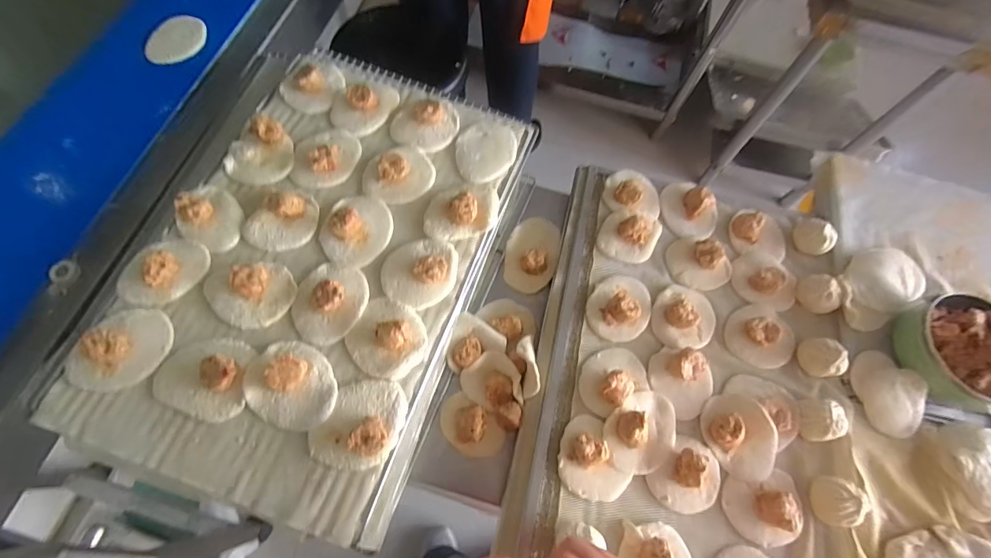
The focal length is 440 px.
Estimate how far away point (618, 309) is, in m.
0.60
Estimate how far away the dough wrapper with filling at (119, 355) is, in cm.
49.9
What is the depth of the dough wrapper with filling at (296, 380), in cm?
49.4
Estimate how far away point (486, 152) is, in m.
0.65
